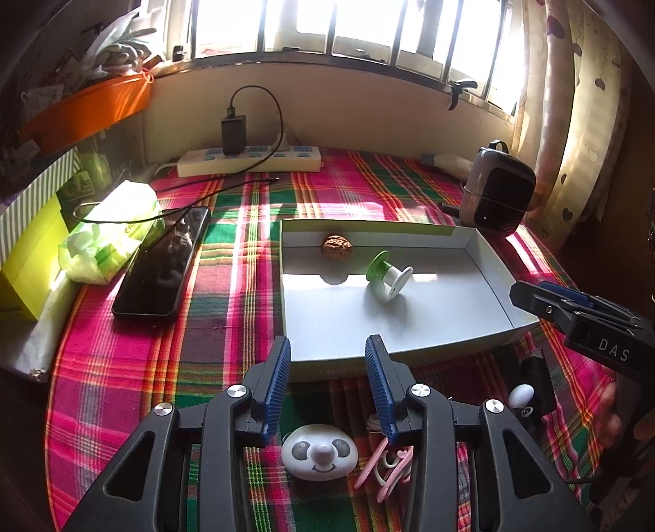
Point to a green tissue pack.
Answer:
(112, 233)

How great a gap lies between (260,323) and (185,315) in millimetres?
69

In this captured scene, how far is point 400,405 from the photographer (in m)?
0.073

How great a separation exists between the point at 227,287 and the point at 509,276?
29.4cm

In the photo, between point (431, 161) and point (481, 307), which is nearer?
point (481, 307)

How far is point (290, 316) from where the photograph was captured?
0.661ft

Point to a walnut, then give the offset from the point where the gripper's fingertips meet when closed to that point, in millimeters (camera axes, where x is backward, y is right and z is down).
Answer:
(337,246), offset (-105, 10, -64)

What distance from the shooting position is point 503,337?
0.180m

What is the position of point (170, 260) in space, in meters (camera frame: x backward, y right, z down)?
(-0.223, -0.161, -0.019)

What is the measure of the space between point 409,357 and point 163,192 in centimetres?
40.8

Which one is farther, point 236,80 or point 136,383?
point 236,80

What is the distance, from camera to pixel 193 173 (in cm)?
36.5

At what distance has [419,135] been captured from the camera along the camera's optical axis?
1.654 ft

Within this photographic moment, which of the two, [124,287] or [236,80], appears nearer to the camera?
[124,287]

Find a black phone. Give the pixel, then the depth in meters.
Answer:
(163, 262), 0.222 meters

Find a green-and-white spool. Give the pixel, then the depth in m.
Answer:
(387, 276), 0.217 m

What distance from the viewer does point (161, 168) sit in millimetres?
388

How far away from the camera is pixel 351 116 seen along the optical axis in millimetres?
461

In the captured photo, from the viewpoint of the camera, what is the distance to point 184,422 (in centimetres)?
6.3

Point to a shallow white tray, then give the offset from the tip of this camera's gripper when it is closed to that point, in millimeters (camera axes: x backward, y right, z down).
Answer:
(497,268), offset (-115, 198, -46)

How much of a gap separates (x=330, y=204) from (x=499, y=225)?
26.4 centimetres

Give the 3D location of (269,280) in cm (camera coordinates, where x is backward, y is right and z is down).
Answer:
(-23.0, -5.4, 0.2)

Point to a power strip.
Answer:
[249,162]
